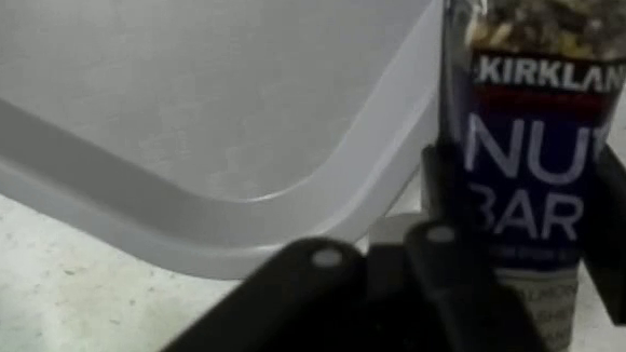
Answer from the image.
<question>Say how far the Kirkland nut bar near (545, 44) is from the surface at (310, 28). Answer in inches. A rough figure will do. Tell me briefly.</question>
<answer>They're about 4 inches apart.</answer>
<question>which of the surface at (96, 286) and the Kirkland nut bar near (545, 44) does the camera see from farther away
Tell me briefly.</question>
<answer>The surface at (96, 286).</answer>
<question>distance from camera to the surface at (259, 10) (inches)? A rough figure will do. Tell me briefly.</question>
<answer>Maybe 9 inches.</answer>
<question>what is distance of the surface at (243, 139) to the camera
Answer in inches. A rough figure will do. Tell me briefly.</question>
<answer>Its depth is about 10 inches.</answer>
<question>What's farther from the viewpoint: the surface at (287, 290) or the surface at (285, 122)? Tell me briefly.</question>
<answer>That's the surface at (285, 122).</answer>
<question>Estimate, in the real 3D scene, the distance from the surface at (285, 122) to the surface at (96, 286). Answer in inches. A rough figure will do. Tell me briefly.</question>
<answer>approx 3 inches</answer>
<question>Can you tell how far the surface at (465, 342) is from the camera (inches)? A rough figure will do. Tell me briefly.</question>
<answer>4 inches or so.</answer>
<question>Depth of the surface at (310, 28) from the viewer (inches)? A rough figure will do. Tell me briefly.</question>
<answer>Approximately 9 inches.</answer>
